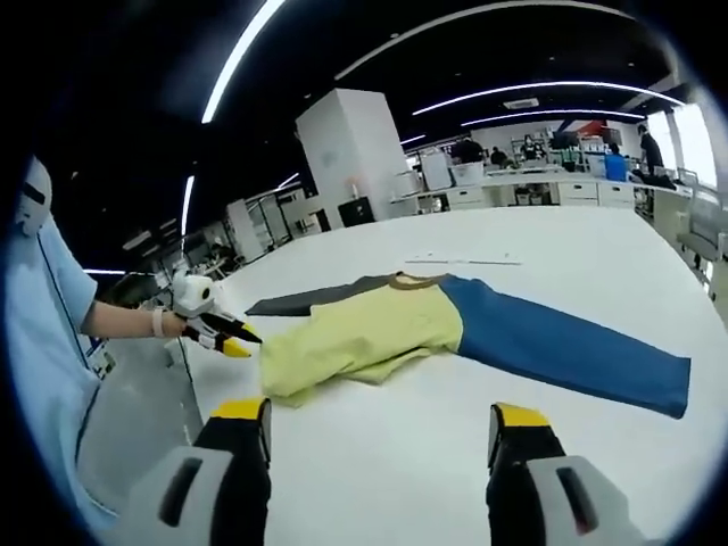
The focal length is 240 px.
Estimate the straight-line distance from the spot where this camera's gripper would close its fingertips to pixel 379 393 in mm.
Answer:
141

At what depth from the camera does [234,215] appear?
4.82 metres

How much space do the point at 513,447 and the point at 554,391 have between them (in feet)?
0.56

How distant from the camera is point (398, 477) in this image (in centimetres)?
15.7

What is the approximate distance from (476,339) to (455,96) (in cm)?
523.4

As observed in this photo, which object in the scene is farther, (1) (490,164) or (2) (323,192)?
(1) (490,164)

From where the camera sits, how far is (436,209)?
331.7 cm

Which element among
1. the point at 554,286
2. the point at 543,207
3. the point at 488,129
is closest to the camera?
the point at 554,286

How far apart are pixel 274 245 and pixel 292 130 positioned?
3007 millimetres

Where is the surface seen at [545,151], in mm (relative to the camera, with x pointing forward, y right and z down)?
(3924, 4005, -3352)

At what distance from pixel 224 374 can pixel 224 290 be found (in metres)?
0.93

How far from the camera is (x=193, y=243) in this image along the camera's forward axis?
14.717 ft

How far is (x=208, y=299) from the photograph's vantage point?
1.196ft

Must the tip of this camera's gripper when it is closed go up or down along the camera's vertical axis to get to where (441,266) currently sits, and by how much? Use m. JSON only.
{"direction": "up", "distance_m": 0.114}

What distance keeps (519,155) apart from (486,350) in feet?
20.95

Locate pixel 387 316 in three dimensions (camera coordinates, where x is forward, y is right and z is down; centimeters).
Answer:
(39.2, 1.7, 4.0)

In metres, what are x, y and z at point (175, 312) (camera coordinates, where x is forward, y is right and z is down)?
(0.324, -0.367, 0.036)

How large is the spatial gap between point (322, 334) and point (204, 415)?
252 mm

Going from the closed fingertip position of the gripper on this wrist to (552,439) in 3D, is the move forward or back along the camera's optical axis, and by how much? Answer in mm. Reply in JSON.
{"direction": "back", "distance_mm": 68}

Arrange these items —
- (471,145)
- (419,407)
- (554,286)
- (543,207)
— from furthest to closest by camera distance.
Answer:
(471,145), (543,207), (554,286), (419,407)

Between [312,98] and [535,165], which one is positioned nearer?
[312,98]

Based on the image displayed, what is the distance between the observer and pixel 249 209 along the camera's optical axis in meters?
5.06

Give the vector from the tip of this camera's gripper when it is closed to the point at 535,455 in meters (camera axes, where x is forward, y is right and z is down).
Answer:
(-0.073, 0.043, 0.001)

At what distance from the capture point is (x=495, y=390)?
20.6cm

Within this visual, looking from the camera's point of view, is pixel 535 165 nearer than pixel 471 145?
No

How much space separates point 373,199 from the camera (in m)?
2.85

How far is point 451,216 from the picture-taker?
99.3cm
